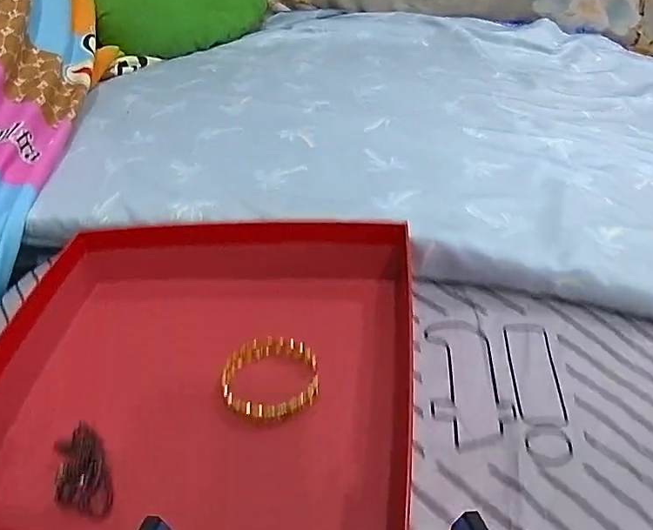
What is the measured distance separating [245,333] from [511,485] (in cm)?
18.5

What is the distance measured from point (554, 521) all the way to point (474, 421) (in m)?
0.071

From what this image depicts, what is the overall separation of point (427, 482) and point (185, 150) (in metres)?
0.383

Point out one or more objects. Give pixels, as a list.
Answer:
- dark chain (84, 474)
- shallow red box (400, 418)
- gold bracelet (270, 383)

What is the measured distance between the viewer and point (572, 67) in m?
0.781

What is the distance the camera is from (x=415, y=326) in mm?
336

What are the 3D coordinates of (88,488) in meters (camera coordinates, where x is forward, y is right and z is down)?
(0.240, -0.123, 0.110)

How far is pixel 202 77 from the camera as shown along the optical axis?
0.734 meters

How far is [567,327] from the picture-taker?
0.327 metres

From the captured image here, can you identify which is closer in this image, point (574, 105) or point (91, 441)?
point (91, 441)

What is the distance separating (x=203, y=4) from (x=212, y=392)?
83.2cm

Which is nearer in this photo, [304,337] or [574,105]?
[304,337]

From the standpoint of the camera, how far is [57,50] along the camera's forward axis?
2.101 feet

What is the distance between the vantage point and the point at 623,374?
29.2cm

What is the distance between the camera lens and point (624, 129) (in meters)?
0.563

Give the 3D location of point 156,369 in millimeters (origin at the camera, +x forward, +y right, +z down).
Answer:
(315, -104, 61)

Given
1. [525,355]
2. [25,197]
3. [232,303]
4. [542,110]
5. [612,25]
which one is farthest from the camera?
[612,25]

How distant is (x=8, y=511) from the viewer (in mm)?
231
